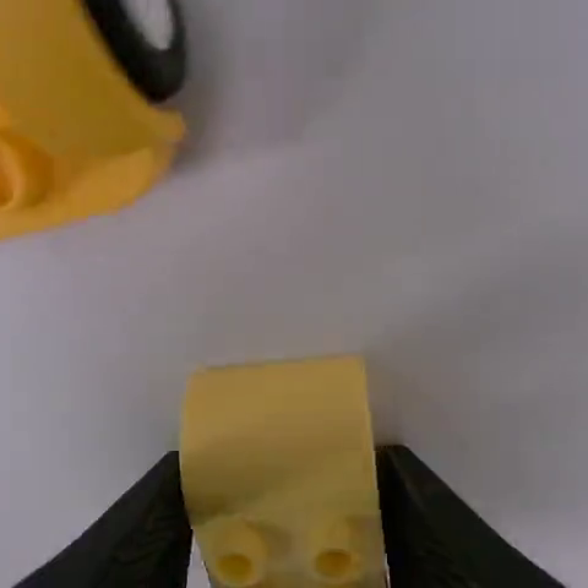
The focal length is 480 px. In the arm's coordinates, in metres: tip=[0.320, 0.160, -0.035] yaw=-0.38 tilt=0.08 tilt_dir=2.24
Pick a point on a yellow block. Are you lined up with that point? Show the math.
Yellow block: pixel (278, 429)
Going straight down, the gripper lands at: (289, 475)
Error right in the image ≈ -0.001 m
Error up in the image ≈ 0.021 m
Image right, in the arm's axes = (cos(yaw), sin(yaw)) = (cos(-0.38), sin(-0.38)) = (0.929, -0.371)
Image up, in the arm's axes = (-sin(yaw), cos(yaw)) = (0.371, 0.929)
Move = error right × image right + error up × image up = -0.001 × (0.929, -0.371) + 0.021 × (0.371, 0.929) = (0.007, 0.020) m
New position = tip + move = (0.320, 0.160) + (0.007, 0.020) = (0.327, 0.180) m
Length of the move = √(0.007² + 0.020²) = 0.021 m
Lined up (within 0.02 m)? 0.021 ≥ 0.02, so no
